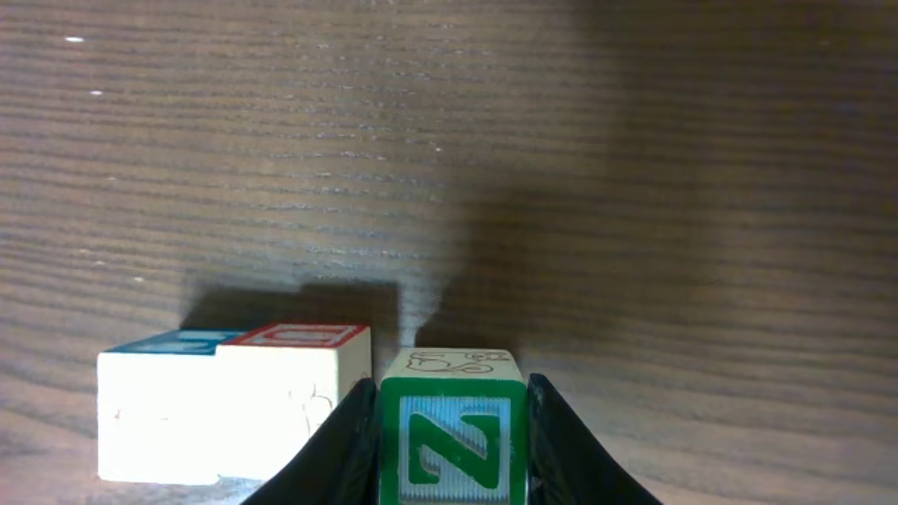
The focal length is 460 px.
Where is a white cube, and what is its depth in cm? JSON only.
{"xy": [291, 366], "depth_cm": 10.2}
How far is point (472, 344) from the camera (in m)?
0.129
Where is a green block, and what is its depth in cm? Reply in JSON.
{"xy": [453, 390], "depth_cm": 8.3}
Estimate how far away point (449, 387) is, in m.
0.084
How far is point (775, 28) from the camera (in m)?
0.121
